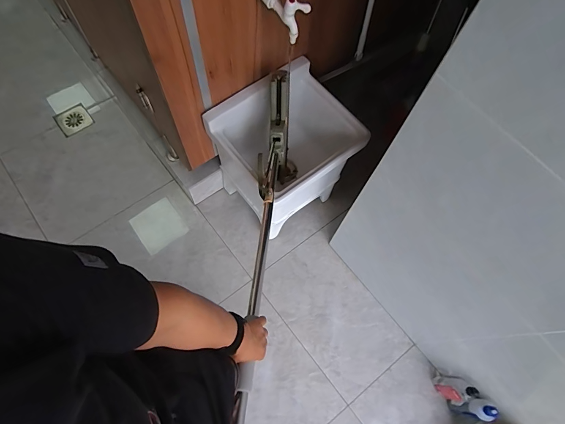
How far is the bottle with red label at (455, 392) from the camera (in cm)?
113.3
